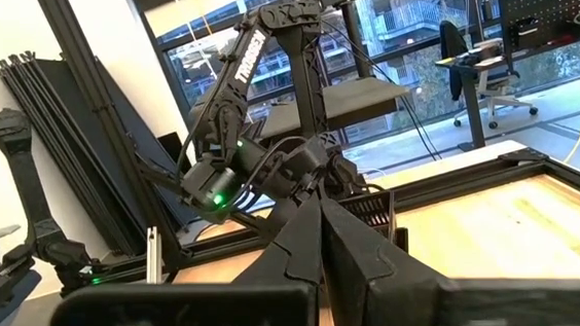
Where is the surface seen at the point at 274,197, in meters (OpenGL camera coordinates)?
(-0.023, -0.049, -0.473)

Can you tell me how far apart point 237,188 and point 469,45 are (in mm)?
3587

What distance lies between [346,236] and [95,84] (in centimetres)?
64.2

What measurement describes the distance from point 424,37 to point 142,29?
282.3 centimetres

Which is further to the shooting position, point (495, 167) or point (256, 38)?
point (495, 167)

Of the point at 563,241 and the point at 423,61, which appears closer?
the point at 563,241

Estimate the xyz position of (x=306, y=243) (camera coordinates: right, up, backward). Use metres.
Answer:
(0.004, -0.017, -0.073)

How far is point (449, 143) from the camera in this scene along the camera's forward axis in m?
3.08

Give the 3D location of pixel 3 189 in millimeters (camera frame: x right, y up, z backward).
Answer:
(-2035, -190, -2331)

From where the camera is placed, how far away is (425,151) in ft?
10.15

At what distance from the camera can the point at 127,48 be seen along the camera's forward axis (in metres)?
3.21

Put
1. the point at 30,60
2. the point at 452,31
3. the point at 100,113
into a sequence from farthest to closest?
the point at 452,31
the point at 30,60
the point at 100,113

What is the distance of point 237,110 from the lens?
1.446 ft

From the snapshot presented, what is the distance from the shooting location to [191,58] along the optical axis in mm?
3489

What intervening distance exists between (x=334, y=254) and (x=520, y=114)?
3.82 m

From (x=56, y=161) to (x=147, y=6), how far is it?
5.768 feet

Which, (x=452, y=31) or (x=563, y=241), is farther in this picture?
(x=452, y=31)

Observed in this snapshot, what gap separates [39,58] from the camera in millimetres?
2580

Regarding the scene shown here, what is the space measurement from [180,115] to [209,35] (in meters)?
0.89

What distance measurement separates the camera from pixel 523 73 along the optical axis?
10.595 ft

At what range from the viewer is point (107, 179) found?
105.73 inches

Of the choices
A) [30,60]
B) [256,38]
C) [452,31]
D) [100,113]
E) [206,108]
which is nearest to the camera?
[206,108]

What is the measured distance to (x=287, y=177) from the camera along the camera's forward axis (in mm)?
462
